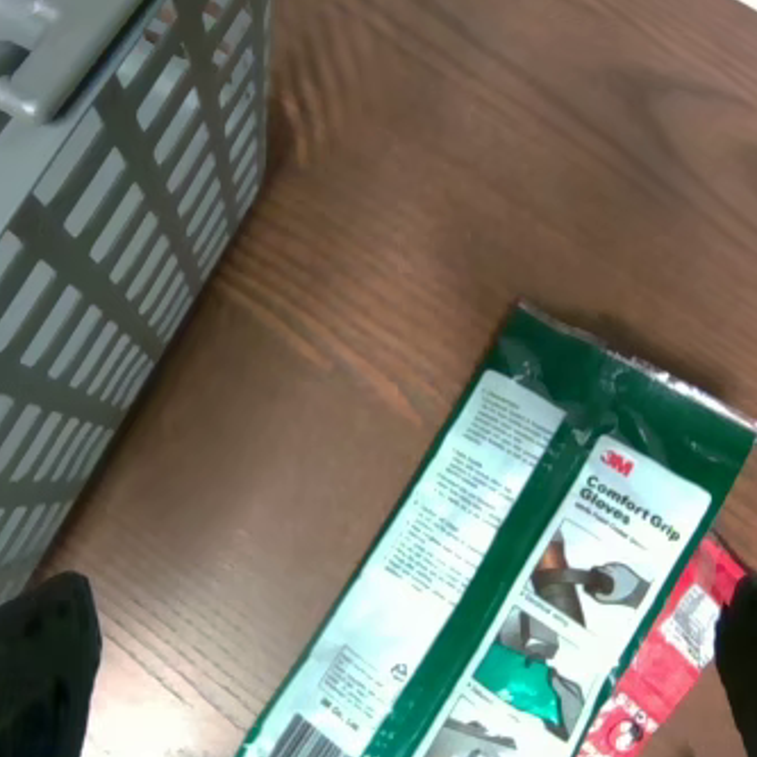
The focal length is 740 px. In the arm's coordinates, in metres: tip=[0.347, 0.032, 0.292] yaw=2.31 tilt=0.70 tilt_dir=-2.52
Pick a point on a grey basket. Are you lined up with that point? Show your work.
Grey basket: pixel (67, 107)
Going straight down, the gripper lands at: (339, 556)
Offset right in the picture ≈ -0.073 m
Offset up in the picture ≈ 0.106 m
Picture right, in the arm's axes = (cos(yaw), sin(yaw)) = (cos(2.31), sin(2.31)) = (-0.674, 0.739)
Picture up, in the arm's axes = (-sin(yaw), cos(yaw)) = (-0.739, -0.674)
Move = offset right · picture right + offset up · picture up = -0.073 · (-0.674, 0.739) + 0.106 · (-0.739, -0.674) = (-0.029, -0.125) m
Goal = tip + move = (0.347, 0.032) + (-0.029, -0.125) = (0.318, -0.093) m
Distance to move = √((-0.029)² + (-0.125)²) = 0.128 m
Lined up (within 0.02 m)? 0.128 ≥ 0.02, so no
